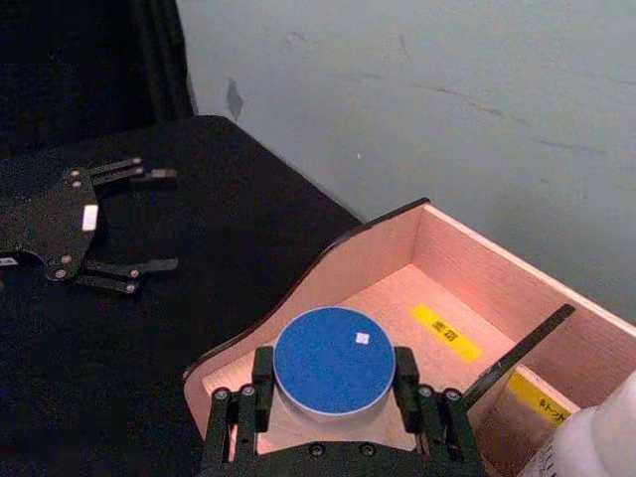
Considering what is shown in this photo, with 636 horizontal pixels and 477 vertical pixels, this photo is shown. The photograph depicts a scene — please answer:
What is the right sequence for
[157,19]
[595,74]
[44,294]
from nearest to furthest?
[595,74] < [44,294] < [157,19]

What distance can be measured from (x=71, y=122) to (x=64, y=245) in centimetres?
62.6

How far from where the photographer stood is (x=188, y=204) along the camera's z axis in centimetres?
51.3

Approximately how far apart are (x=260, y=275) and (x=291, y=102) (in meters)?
0.255

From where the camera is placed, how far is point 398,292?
278 mm

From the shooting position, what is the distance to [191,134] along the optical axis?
68.3 cm

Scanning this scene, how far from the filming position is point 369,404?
0.459 ft

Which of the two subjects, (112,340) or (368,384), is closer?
(368,384)

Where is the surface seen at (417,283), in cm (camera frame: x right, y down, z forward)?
(7.4, 3.3, 28.5)

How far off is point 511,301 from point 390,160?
8.52 inches

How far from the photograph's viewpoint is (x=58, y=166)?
0.597 m

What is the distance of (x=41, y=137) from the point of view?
0.723 metres

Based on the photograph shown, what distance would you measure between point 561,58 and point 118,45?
0.758m

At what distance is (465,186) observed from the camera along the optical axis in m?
0.341

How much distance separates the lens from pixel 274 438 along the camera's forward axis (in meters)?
0.200

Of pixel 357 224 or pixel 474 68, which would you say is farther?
pixel 357 224

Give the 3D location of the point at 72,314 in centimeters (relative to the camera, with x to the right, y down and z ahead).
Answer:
(-23.1, 7.2, 36.8)

